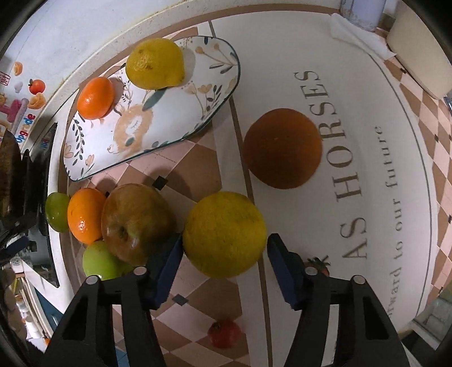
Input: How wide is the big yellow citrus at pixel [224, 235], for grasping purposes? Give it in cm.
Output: It measures about 5.3 cm.
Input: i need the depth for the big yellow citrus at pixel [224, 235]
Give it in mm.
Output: The camera is 93 mm from the big yellow citrus at pixel [224, 235].
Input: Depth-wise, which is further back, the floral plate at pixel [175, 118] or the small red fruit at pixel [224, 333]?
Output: I think the floral plate.
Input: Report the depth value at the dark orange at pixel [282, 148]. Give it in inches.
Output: It's roughly 3.8 in from the lens.
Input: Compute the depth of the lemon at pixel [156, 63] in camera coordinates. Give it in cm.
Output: The depth is 12.1 cm.
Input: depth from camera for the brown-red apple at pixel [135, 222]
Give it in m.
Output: Estimated at 0.105 m.
